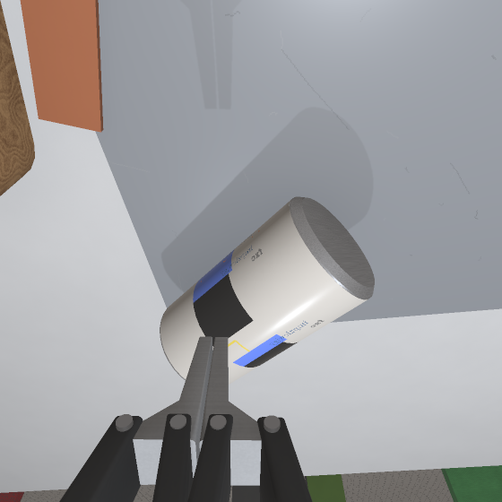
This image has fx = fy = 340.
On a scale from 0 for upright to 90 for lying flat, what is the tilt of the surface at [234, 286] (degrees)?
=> 30
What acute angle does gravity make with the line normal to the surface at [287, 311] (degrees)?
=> 14
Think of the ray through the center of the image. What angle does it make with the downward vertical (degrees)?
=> 38
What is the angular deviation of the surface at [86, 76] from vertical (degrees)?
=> 90
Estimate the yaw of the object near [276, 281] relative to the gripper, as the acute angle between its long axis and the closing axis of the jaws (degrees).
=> 48
